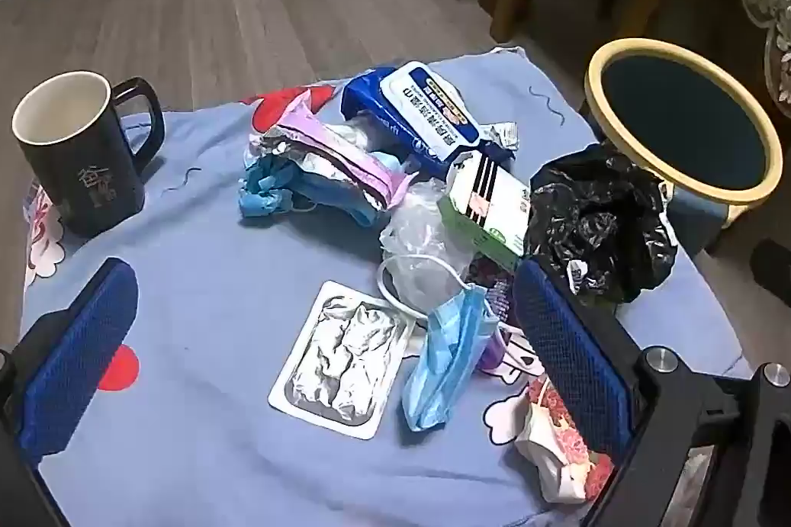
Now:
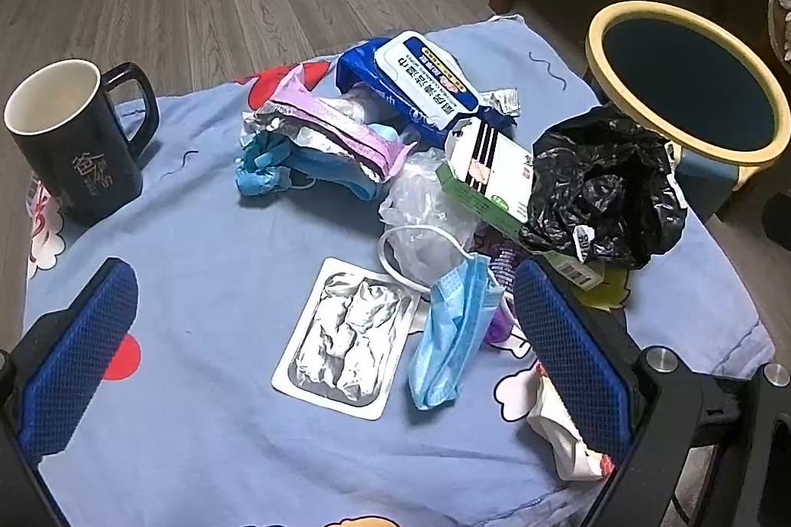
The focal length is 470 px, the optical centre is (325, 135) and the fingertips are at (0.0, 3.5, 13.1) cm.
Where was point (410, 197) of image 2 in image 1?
[411, 226]
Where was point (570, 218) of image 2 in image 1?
[564, 253]
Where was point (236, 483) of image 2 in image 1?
[229, 495]
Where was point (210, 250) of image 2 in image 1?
[210, 268]
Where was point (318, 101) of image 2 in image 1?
[324, 128]
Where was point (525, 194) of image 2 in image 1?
[522, 227]
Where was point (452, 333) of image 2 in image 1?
[447, 359]
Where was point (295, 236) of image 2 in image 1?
[295, 258]
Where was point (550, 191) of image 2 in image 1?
[546, 225]
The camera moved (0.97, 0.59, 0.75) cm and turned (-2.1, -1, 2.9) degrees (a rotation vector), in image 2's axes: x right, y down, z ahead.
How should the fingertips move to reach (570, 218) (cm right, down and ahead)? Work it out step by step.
Same point in image 1: (564, 253)
Lens distortion: too large to triangulate
Depth ≈ 24.1 cm
Right of the camera ≈ 14.0 cm
Down from the camera ≈ 4.8 cm
Offset = (right, down, depth) - fingertips = (14.0, 4.8, 24.1) - (0.0, 3.5, 13.1) = (14.0, 1.3, 11.0) cm
Between the fingers? no
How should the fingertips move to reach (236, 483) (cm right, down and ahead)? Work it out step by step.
Same point in image 1: (229, 495)
Lens distortion: too large to triangulate
Depth ≈ 20.7 cm
Right of the camera ≈ -5.0 cm
Down from the camera ≈ 19.5 cm
Offset = (right, down, depth) - fingertips = (-5.0, 19.5, 20.7) - (0.0, 3.5, 13.1) = (-5.0, 16.0, 7.6) cm
Between the fingers? no
